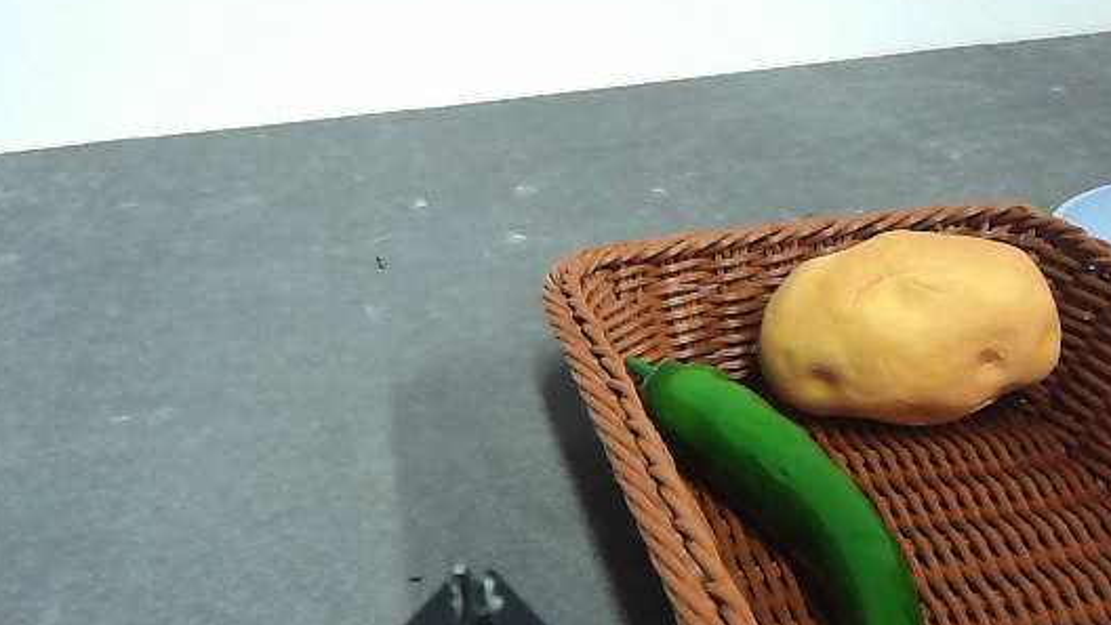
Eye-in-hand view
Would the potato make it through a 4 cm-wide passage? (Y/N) N
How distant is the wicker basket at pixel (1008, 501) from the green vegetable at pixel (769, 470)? 8.5 cm
